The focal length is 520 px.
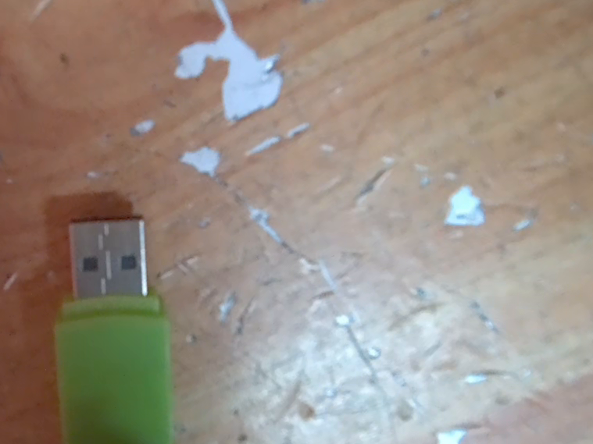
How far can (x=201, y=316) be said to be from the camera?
3.51 inches

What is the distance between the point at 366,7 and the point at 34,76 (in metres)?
0.051

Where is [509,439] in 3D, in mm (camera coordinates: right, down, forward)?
(36, 38, 115)

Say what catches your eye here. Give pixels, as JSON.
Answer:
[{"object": "green usb drive", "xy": [116, 409]}]

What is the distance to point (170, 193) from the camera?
0.271ft

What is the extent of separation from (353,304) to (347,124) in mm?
29

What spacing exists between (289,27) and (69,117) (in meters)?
0.036

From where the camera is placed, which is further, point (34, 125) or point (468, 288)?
point (468, 288)

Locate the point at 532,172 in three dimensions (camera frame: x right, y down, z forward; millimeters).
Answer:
(36, -8, 103)

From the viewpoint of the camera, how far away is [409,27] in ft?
0.295

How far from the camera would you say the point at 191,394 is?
3.59 inches

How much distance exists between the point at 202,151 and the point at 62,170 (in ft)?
0.074

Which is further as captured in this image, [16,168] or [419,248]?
[419,248]

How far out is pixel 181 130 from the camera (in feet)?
0.266

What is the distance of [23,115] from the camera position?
7.2 cm

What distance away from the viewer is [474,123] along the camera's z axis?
9.8cm

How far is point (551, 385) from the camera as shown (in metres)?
0.114
